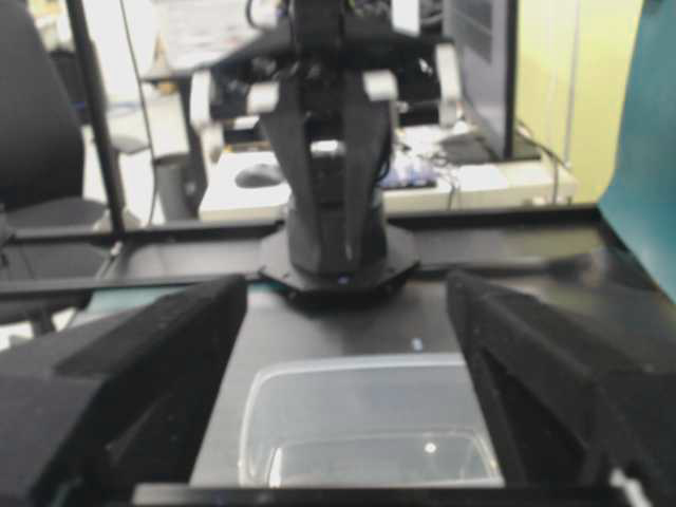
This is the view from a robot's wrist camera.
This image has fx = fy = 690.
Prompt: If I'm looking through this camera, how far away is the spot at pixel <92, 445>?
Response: The spot at pixel <92, 445> lies at roughly 82 mm from the camera.

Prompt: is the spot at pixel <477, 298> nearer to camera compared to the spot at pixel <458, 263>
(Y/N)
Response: Y.

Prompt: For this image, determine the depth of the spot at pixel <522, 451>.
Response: From the lens, the spot at pixel <522, 451> is about 114 mm away.

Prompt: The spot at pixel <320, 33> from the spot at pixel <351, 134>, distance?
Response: A string stretched from the spot at pixel <320, 33> to the spot at pixel <351, 134> would measure 59 mm.

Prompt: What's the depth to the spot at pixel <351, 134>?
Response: The spot at pixel <351, 134> sits 354 mm from the camera.

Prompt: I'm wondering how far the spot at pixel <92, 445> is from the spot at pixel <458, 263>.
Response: The distance of the spot at pixel <458, 263> from the spot at pixel <92, 445> is about 711 mm.

